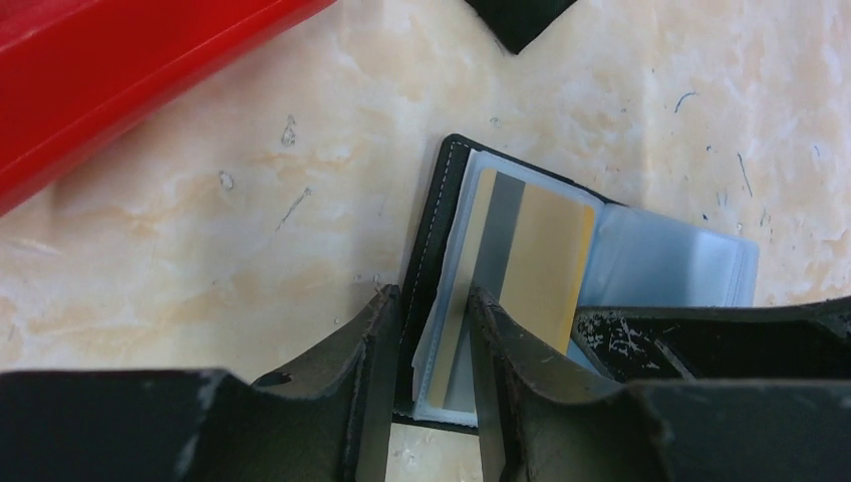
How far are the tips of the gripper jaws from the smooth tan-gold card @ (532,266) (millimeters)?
40 mm
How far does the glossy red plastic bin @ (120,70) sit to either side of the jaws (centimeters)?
7.0 cm left
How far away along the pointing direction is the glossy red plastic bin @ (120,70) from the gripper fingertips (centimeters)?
1.0 cm
